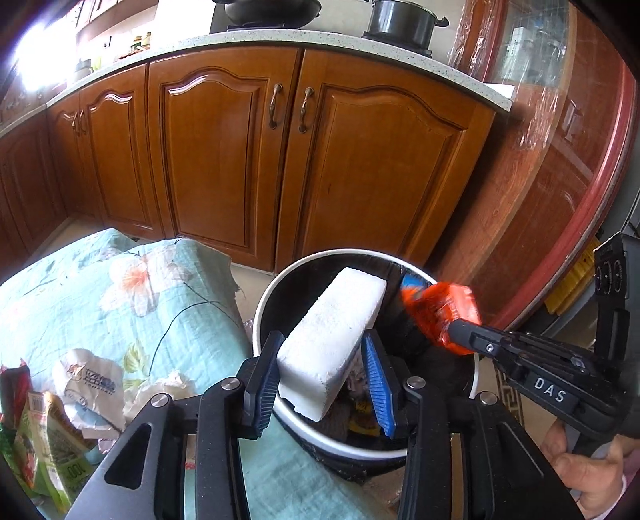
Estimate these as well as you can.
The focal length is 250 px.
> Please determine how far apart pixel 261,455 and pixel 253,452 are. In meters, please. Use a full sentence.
The vector from pixel 261,455 to pixel 253,452 has a length of 0.005 m.
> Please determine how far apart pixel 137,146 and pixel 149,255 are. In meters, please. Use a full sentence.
The vector from pixel 137,146 to pixel 149,255 has a length of 0.616 m.
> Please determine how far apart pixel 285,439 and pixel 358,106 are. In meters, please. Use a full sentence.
The vector from pixel 285,439 to pixel 358,106 has a length of 0.564 m.
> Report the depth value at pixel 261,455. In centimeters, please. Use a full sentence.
Pixel 261,455 appears at a camera distance of 12.7 cm.
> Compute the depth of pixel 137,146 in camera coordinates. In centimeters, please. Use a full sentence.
The z-distance from the camera to pixel 137,146 is 53.6 cm.
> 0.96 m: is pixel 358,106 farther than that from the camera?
No
